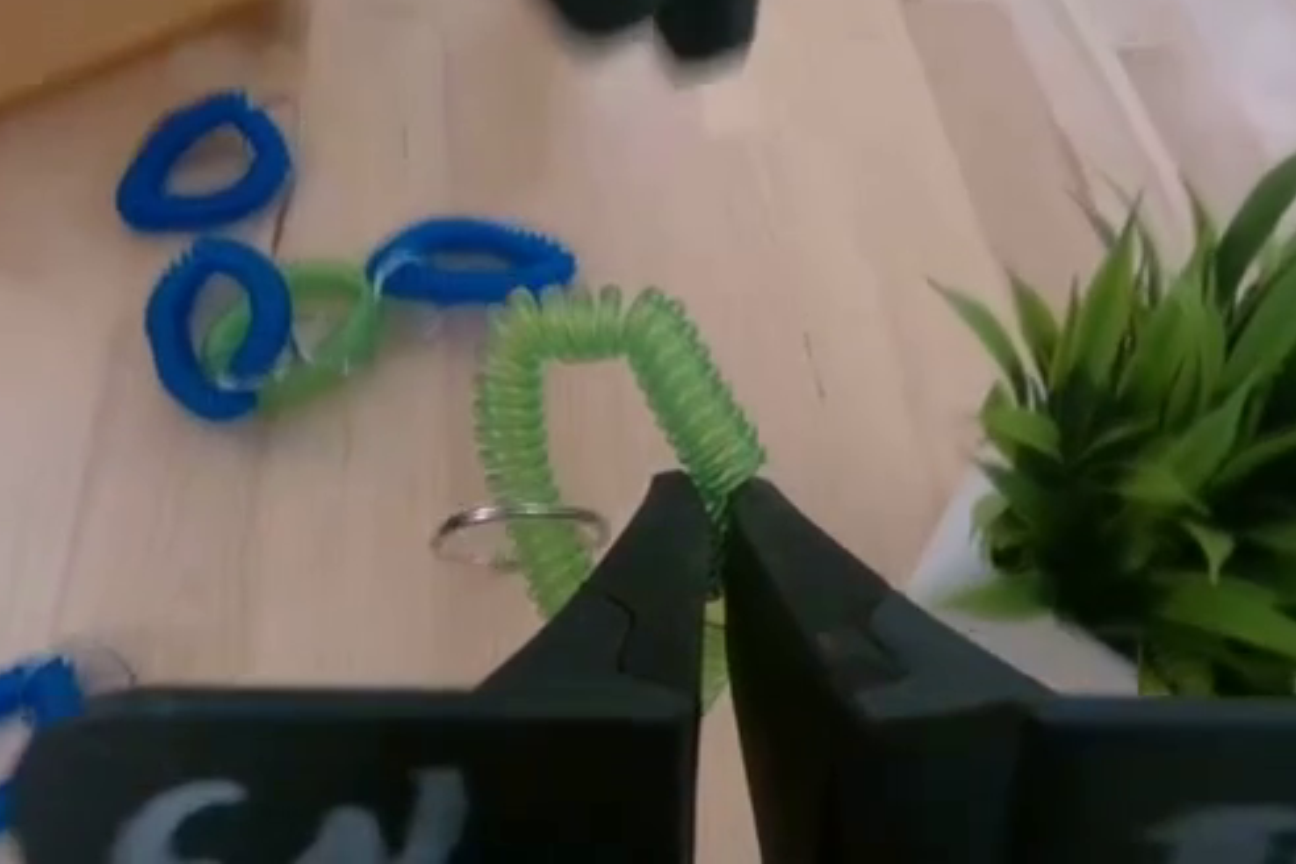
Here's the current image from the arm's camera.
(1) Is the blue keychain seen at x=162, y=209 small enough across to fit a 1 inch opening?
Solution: no
